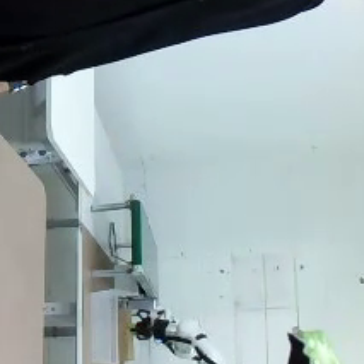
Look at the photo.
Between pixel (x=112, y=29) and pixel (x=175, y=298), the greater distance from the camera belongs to pixel (x=175, y=298).
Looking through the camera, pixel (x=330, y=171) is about 11.7 ft away.
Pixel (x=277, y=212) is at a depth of 11.5 ft.
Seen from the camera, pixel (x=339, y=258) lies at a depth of 11.2 ft.
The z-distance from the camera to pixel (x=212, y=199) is 11.7 ft.
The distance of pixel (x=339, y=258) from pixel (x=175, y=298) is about 3.1 ft.
